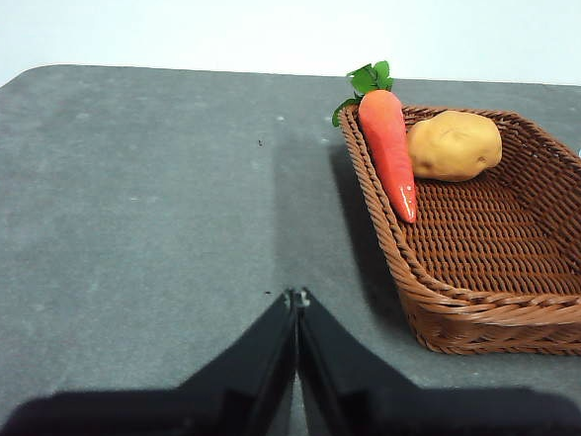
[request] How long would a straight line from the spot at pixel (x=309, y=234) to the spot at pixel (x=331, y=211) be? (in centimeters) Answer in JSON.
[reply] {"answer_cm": 4.2}
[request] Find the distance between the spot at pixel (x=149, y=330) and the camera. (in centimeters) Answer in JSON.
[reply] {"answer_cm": 26.7}
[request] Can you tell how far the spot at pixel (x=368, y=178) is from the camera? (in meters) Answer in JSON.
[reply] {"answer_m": 0.321}
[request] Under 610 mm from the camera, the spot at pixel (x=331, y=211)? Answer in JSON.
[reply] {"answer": true}
